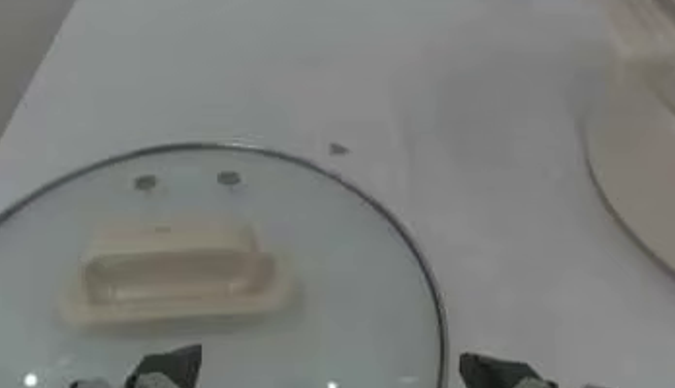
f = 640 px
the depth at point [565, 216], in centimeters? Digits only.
42.0
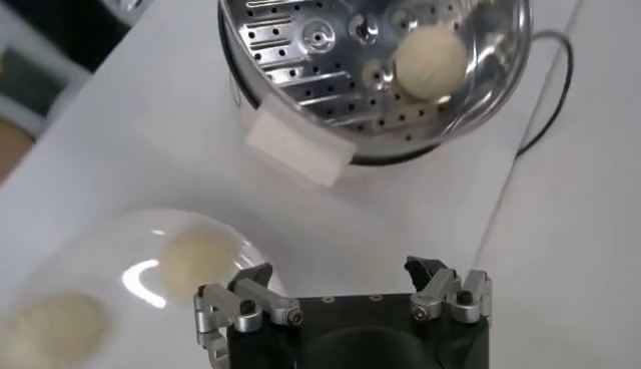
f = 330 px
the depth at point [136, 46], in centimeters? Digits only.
43.4
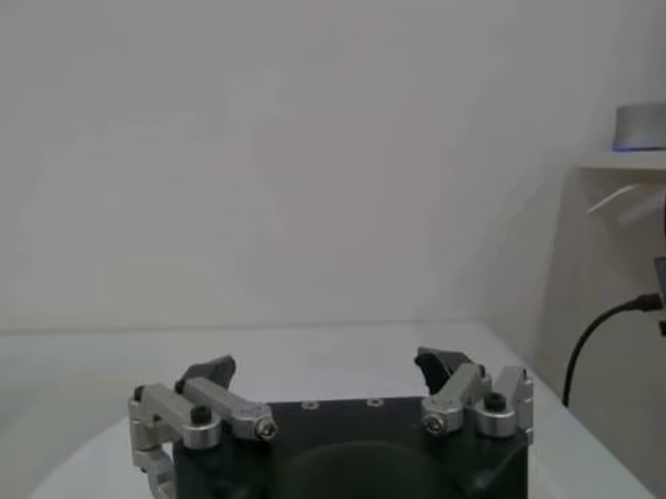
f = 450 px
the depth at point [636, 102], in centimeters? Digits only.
54.4
